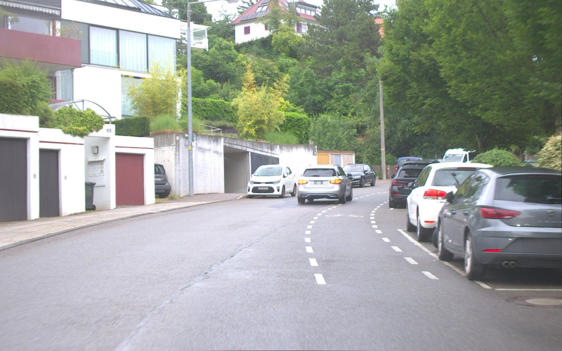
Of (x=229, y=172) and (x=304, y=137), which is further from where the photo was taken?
(x=304, y=137)

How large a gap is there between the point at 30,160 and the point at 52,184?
3635 millimetres

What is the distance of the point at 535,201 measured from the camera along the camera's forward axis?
1197cm

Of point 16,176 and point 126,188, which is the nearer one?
point 16,176

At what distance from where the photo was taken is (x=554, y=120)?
20.9m

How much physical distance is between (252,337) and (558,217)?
16.0 ft

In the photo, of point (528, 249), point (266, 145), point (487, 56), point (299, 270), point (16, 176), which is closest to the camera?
point (528, 249)

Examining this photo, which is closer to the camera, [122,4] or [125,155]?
[125,155]

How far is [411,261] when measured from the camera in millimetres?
15228

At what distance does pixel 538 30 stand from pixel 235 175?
43.3 m

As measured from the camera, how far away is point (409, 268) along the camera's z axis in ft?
46.9

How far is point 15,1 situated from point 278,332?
36.6 meters

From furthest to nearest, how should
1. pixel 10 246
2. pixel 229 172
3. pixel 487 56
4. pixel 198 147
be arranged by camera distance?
pixel 229 172
pixel 198 147
pixel 487 56
pixel 10 246

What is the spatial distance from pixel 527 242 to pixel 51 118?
2240 centimetres

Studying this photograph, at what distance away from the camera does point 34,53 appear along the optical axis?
40936 mm

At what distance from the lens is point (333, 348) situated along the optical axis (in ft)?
26.8

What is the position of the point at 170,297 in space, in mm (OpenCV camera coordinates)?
(-1189, 1371, 11000)

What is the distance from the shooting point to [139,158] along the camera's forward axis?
39507 mm

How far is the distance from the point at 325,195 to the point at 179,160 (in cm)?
1006

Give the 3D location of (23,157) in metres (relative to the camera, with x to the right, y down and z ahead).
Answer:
(-6.94, -0.39, 27.28)

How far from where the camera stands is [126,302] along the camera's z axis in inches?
422

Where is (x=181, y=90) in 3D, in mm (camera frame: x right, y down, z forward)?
(-4675, -3905, 48188)

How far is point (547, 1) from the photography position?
12.9 m
